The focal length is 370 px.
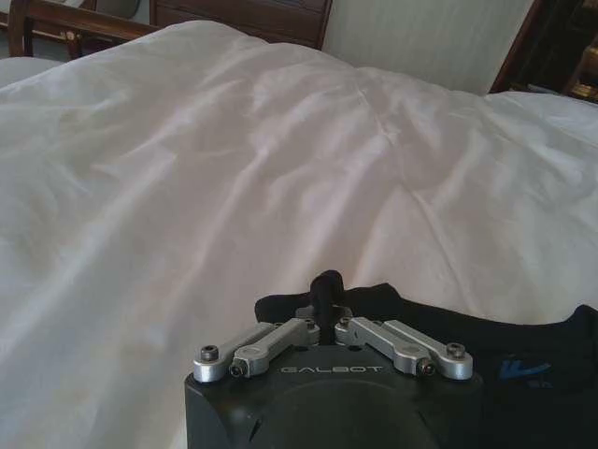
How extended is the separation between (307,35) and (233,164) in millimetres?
2440

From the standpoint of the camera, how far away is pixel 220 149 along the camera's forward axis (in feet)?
1.34

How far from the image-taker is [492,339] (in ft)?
0.82

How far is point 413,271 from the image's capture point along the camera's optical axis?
302 millimetres

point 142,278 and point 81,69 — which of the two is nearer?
point 142,278

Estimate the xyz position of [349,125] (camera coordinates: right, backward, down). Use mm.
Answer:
(77, -575, -162)

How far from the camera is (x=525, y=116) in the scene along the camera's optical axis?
1.01 metres

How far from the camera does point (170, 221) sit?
0.28m

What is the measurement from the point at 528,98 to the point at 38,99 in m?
1.34

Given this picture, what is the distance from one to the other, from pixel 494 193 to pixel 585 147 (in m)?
0.56

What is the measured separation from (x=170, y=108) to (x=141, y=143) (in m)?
0.12

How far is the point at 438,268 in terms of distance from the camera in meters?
0.31

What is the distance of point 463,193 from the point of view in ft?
1.52

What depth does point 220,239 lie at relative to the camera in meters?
0.28

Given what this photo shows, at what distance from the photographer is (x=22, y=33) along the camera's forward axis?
3.600ft

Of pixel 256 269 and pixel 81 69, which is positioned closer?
pixel 256 269

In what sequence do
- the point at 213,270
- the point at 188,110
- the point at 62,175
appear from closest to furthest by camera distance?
1. the point at 213,270
2. the point at 62,175
3. the point at 188,110

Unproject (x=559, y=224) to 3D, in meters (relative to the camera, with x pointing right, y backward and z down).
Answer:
(0.319, -0.452, -0.006)

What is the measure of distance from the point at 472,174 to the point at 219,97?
1.297ft

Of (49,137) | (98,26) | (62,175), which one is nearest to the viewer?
(62,175)

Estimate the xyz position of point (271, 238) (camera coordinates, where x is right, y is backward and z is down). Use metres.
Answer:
(-0.024, -0.300, 0.007)

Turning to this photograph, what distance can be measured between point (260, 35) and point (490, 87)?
2.06m

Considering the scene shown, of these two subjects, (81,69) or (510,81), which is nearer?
(81,69)
